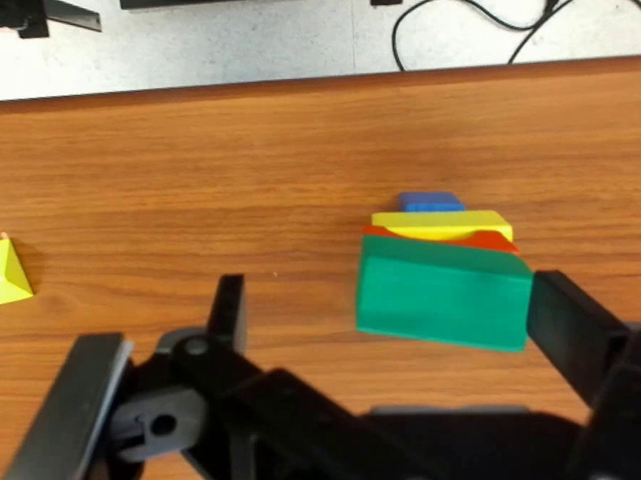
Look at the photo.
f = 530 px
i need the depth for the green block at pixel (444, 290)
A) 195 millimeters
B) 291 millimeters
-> A
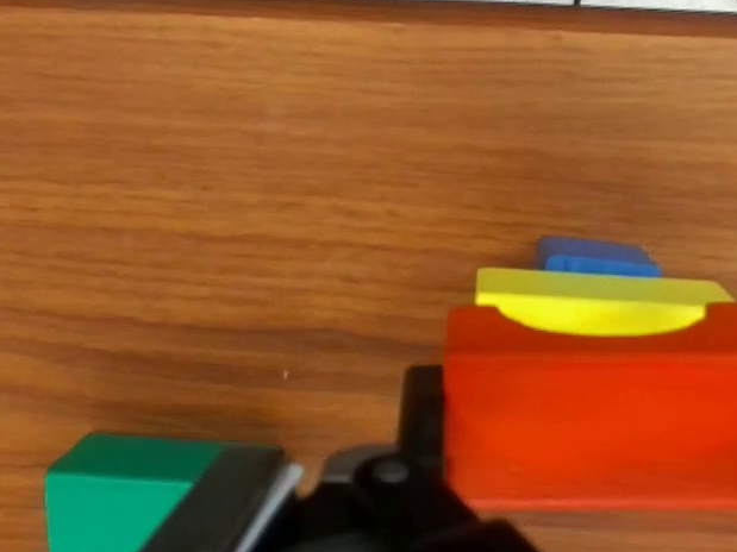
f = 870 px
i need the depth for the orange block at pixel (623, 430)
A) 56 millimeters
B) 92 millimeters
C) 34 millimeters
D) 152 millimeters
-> D
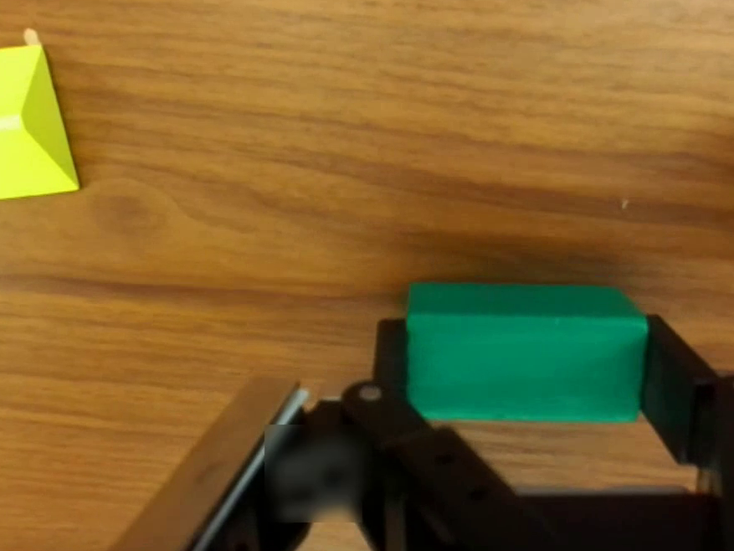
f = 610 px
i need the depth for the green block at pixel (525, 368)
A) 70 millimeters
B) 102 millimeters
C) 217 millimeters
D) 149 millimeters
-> D
